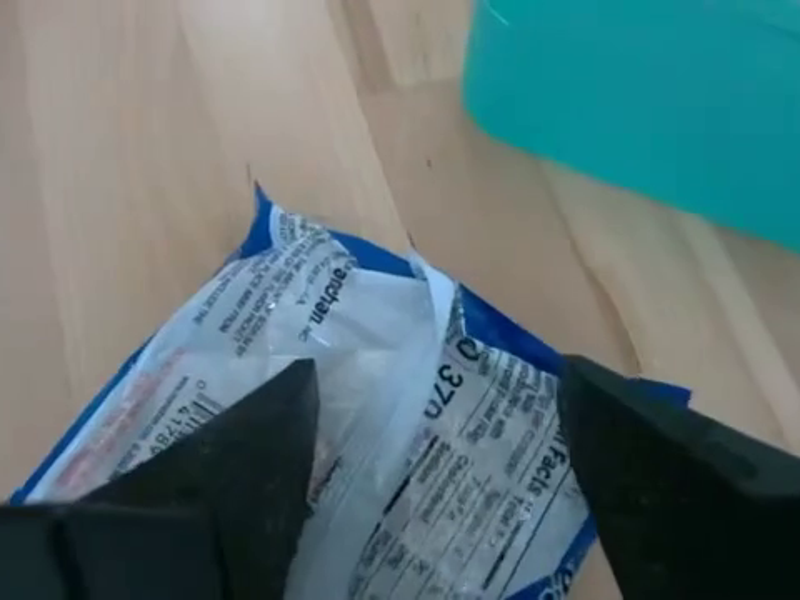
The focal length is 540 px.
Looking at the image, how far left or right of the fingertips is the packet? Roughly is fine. left 11 millimeters
